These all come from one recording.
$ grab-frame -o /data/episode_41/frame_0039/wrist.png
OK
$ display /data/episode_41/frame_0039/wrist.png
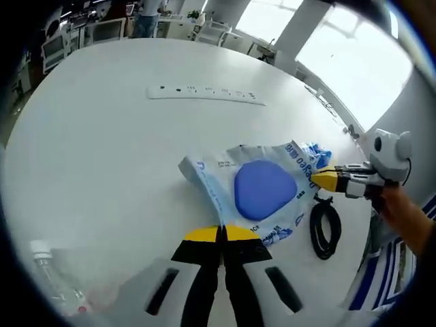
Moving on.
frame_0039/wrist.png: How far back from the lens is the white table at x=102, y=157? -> 12.9 cm.
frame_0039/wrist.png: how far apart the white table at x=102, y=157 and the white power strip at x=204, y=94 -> 22.5 cm.
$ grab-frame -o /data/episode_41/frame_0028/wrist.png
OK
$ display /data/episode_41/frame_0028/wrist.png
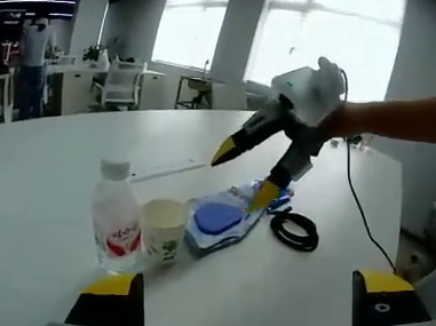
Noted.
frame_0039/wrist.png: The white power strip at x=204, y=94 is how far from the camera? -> 27.1 cm.
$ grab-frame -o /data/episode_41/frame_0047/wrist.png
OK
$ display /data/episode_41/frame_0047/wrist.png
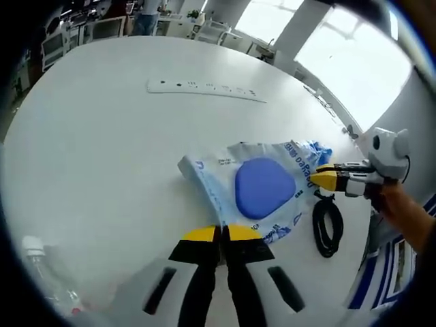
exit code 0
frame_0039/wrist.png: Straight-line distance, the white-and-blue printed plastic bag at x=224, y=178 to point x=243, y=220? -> 4.7 cm.
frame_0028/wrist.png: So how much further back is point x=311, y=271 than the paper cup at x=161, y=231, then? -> 6.6 cm.
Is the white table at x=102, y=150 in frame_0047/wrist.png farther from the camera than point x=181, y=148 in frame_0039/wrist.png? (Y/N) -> N.
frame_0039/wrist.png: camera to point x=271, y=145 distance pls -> 25.9 cm.
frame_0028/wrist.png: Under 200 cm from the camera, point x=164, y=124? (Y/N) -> Y.
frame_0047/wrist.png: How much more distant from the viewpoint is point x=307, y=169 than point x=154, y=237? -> 11.1 cm.
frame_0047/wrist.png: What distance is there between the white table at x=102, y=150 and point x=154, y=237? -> 11.4 cm.
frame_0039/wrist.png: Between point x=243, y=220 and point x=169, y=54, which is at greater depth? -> Point x=169, y=54.
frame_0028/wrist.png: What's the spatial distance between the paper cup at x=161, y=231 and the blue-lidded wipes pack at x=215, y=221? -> 16.1 cm.
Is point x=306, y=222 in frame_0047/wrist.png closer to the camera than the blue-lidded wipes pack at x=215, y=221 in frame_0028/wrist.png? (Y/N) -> Y.
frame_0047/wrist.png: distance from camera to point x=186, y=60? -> 33.0 cm.
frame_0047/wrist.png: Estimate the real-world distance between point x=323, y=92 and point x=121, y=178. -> 255.4 cm.
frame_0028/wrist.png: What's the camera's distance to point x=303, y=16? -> 237.6 cm.
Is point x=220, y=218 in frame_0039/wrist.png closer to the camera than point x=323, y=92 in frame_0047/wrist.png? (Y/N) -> Y.
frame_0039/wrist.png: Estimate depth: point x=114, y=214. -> 10.6 cm.
